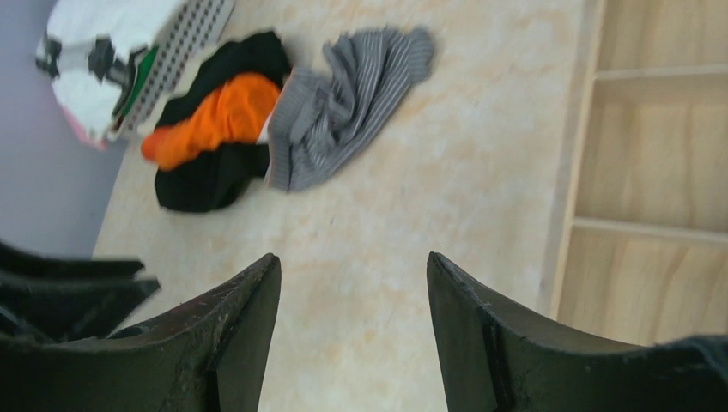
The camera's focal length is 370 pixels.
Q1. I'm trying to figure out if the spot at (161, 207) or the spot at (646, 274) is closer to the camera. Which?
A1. the spot at (646, 274)

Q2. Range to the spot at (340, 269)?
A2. 405 millimetres

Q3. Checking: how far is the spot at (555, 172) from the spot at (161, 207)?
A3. 517 millimetres

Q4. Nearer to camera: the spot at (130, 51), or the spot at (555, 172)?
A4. the spot at (555, 172)

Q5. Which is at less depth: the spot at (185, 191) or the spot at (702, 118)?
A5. the spot at (702, 118)

